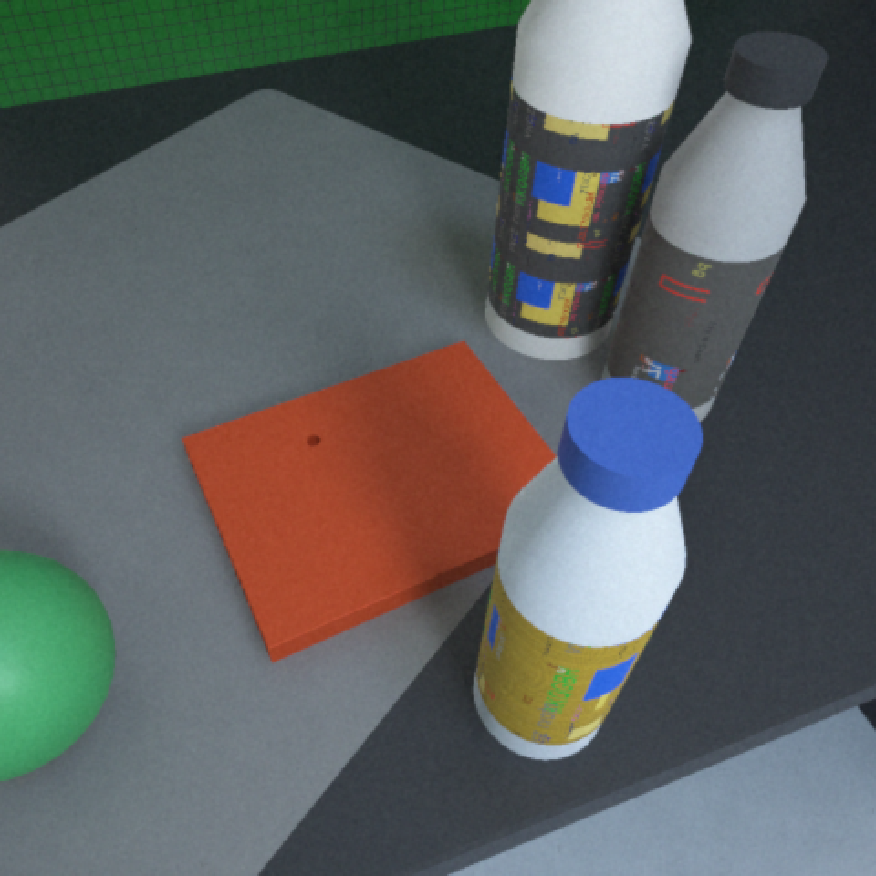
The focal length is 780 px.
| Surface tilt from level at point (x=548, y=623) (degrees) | 90 |
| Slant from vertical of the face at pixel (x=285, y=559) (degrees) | 90 |
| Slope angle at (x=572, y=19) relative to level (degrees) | 64 |
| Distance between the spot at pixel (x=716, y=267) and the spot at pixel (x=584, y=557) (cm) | 16.8 |
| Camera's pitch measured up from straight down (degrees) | 40 |
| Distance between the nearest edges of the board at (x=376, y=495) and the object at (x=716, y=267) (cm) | 4.9 |
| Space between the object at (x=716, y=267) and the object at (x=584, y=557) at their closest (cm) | 12.3 |
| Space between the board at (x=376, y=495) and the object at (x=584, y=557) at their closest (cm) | 3.1 |
